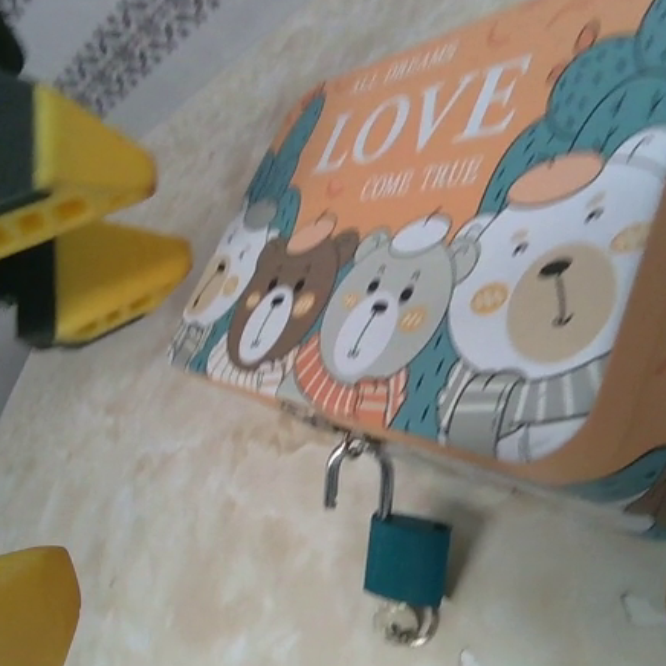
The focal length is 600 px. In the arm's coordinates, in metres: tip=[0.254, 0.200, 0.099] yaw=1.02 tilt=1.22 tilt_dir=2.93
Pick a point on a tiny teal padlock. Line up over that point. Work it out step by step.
Tiny teal padlock: at (408, 549)
Going straight down, the gripper lands at: (617, 654)
Offset right in the image ≈ -0.046 m
Offset up in the image ≈ 0.031 m
Image right, in the arm's axes = (cos(yaw), sin(yaw)) = (cos(1.02), sin(1.02)) = (0.523, 0.852)
Image up, in the arm's axes = (-sin(yaw), cos(yaw)) = (-0.852, 0.523)
Move = offset right * image right + offset up * image up = -0.046 * (0.523, 0.852) + 0.031 * (-0.852, 0.523) = (-0.050, -0.023) m
Target = tip + move = (0.254, 0.200) + (-0.050, -0.023) = (0.204, 0.177) m
Distance to move = sqrt((-0.050)^2 + (-0.023)^2) = 0.055 m
Lined up before moving (within 0.02 m)? 0.055 >= 0.02, so no
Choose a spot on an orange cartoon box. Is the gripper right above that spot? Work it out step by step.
Orange cartoon box: at (494, 260)
Going straight down, the gripper lands at: (617, 654)
Offset right in the image ≈ 0.022 m (measured parallel to the ground, though from here the point appears left of the landing spot)
Offset up in the image ≈ 0.066 m
Image right, in the arm's axes = (cos(yaw), sin(yaw)) = (cos(1.02), sin(1.02)) = (0.523, 0.852)
Image up, in the arm's axes = (-sin(yaw), cos(yaw)) = (-0.852, 0.523)
Move = offset right * image right + offset up * image up = 0.022 * (0.523, 0.852) + 0.066 * (-0.852, 0.523) = (-0.045, 0.053) m
Target = tip + move = (0.254, 0.200) + (-0.045, 0.053) = (0.209, 0.253) m
Distance to move = sqrt((-0.045)^2 + 0.053^2) = 0.070 m
Lined up (within 0.02 m)? 0.070 >= 0.02, so no
